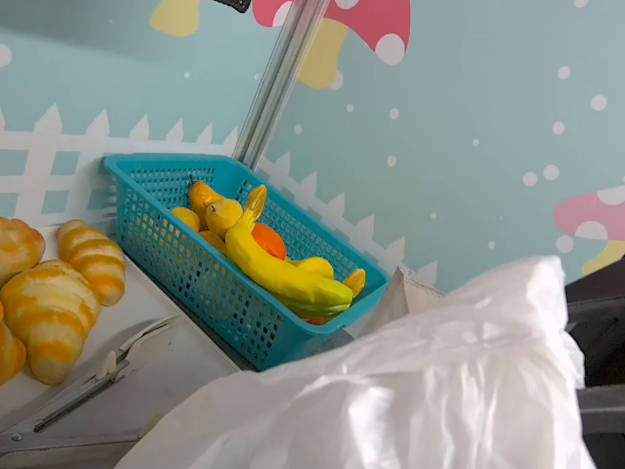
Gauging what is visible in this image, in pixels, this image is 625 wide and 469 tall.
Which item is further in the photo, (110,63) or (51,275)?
(110,63)

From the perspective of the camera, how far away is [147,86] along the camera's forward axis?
64.2cm

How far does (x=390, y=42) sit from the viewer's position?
2.354 ft

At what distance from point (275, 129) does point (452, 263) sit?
1.183 ft

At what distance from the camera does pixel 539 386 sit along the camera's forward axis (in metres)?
0.089

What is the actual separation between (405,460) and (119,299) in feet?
1.757

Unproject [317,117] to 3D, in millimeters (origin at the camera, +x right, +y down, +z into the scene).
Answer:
(12, -175, 795)

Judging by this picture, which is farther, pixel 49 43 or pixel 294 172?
pixel 294 172

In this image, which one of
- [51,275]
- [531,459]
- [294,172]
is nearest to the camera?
[531,459]

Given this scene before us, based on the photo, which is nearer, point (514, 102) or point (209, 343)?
point (209, 343)

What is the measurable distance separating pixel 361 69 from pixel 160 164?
0.320 m

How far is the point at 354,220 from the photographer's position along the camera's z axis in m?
0.780

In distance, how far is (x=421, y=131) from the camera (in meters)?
0.708

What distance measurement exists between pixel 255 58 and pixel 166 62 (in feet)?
0.533

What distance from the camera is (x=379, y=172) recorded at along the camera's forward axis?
74.9 centimetres

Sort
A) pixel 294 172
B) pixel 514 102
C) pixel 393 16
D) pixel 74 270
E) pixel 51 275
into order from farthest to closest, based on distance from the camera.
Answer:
pixel 294 172 > pixel 393 16 > pixel 514 102 > pixel 74 270 > pixel 51 275

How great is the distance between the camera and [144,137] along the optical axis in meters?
0.680

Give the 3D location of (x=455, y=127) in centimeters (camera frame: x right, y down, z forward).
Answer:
(20.5, -14.1, 68.1)

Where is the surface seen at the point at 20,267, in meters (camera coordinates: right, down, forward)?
(-0.287, 0.031, 0.518)

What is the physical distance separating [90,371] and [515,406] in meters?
0.438

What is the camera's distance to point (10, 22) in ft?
1.600

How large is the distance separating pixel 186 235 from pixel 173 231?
1.35 inches

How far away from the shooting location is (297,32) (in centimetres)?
77.1
